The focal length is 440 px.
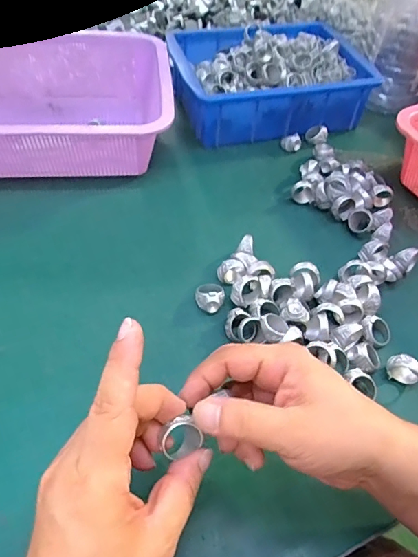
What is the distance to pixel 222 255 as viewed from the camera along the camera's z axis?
1.438 ft

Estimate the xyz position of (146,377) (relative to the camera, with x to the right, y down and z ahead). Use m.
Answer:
(-0.049, 0.079, 0.345)

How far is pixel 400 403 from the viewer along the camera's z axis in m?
0.35

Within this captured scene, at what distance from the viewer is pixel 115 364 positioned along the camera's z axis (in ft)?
0.65

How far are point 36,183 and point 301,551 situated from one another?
16.99 inches

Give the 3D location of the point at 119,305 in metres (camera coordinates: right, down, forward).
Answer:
(-0.080, 0.025, 0.395)

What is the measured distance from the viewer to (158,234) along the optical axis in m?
0.45

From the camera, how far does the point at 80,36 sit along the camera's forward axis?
59.2 cm

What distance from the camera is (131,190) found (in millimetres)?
483

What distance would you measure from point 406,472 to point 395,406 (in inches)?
5.09

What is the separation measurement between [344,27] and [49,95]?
0.42 m

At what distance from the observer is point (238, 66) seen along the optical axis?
0.56m

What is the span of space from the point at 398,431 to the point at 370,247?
226 millimetres

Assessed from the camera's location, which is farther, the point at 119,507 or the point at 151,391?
the point at 151,391

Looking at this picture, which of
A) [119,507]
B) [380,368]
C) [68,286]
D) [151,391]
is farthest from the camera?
[68,286]

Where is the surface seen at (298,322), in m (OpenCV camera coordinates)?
(0.074, 0.036, 0.362)

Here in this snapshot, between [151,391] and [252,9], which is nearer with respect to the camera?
[151,391]

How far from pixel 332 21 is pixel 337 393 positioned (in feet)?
1.89

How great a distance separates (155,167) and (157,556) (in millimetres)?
406

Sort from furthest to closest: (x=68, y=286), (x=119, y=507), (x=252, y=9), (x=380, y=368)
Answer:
(x=252, y=9) > (x=68, y=286) > (x=380, y=368) > (x=119, y=507)

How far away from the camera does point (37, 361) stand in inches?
13.86

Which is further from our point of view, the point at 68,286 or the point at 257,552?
the point at 68,286

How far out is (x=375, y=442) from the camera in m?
0.23
